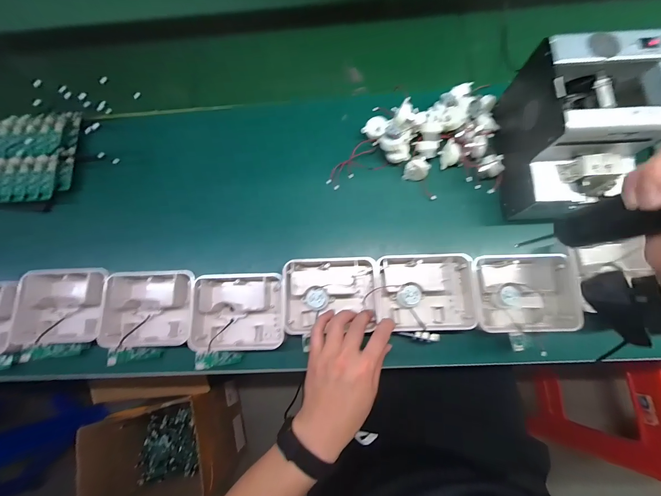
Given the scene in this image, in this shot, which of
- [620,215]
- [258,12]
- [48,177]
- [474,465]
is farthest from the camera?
[258,12]

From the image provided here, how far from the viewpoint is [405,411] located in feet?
1.507

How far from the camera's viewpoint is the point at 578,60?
0.321 metres

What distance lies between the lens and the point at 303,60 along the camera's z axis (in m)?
0.534

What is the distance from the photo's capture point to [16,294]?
41.2cm

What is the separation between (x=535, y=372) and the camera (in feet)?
3.007

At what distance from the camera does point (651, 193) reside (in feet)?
0.574

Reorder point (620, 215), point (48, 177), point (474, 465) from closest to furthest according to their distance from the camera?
point (620, 215) < point (474, 465) < point (48, 177)

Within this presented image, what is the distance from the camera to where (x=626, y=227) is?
0.210 meters

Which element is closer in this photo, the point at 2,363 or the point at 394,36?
the point at 2,363

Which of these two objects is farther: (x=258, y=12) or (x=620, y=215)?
(x=258, y=12)

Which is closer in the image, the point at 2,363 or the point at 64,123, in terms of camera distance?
the point at 2,363

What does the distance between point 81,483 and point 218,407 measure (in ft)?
1.187

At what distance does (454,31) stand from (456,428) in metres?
0.668

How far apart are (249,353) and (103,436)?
0.737 metres

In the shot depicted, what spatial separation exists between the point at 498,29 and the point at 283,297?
23.28 inches

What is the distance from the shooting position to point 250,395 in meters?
1.097

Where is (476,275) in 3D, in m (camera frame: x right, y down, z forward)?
(0.192, 0.036, 0.379)

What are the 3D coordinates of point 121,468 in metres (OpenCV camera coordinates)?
(-0.624, 0.659, 0.856)

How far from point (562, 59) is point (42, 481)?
72.53 inches

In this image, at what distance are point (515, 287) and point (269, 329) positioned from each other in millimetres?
339

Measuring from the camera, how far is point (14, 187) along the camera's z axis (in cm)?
46.2

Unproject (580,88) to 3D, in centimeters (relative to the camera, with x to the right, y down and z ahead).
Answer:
(31.6, -20.1, 36.3)
